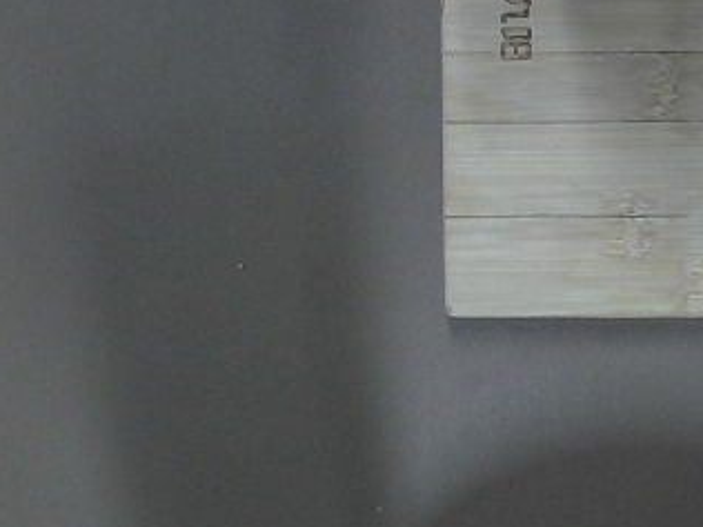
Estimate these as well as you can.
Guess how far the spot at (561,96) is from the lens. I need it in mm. 325 mm
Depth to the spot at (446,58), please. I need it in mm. 330 mm
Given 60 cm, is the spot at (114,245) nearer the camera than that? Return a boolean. true
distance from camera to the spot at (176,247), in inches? 14.3 in
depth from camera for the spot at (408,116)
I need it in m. 0.344 m
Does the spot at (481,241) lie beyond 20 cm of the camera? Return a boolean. true
